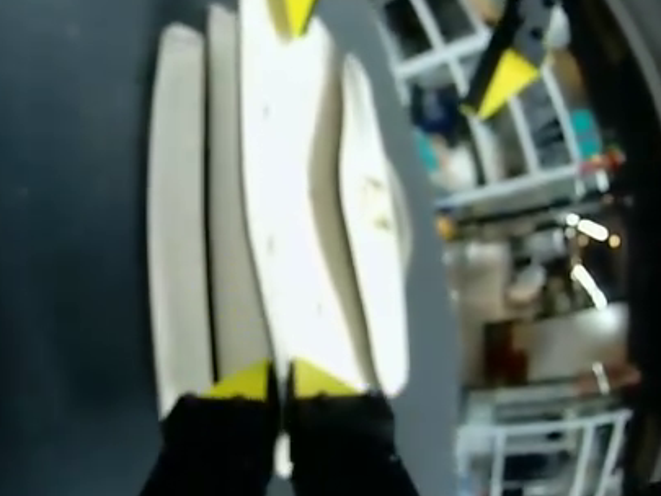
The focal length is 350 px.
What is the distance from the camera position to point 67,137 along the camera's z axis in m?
0.098

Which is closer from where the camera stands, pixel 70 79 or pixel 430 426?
pixel 70 79

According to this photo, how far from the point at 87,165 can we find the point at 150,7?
104mm

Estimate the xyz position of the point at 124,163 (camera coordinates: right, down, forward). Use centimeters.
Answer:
(-8.3, -3.4, 12.0)

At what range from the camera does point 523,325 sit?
12.636 feet

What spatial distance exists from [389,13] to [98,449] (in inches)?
160.53

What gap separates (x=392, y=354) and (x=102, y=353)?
132 mm

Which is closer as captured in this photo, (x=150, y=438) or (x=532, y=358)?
(x=150, y=438)

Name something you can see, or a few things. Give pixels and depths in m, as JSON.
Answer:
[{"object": "bag", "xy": [289, 181], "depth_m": 0.123}]

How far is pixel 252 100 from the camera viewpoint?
108mm

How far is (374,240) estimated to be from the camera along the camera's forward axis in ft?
0.554

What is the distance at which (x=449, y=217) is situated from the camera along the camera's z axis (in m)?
2.734

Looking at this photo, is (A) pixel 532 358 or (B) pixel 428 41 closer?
(B) pixel 428 41

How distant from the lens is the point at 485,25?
222.1 cm

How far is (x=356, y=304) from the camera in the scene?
0.152m

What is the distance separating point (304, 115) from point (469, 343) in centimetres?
434.7

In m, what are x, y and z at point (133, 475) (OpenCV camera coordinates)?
(-0.072, 0.091, 0.098)

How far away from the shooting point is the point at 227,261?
12.8 cm
